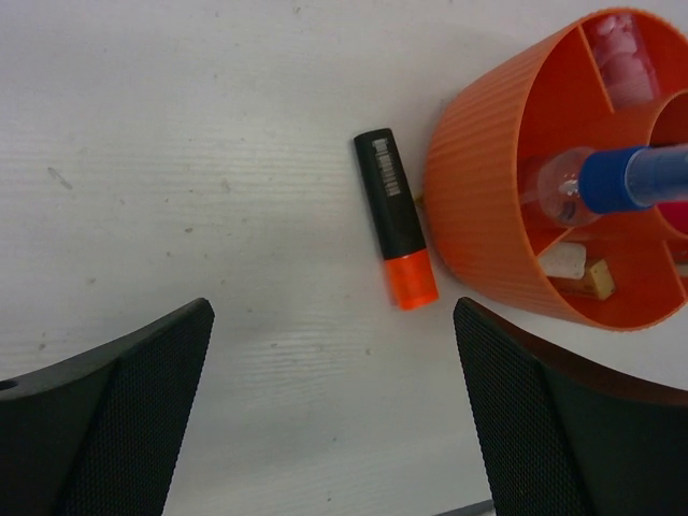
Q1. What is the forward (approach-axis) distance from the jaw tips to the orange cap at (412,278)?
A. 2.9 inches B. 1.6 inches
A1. A

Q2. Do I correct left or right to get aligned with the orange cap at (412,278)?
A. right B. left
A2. A

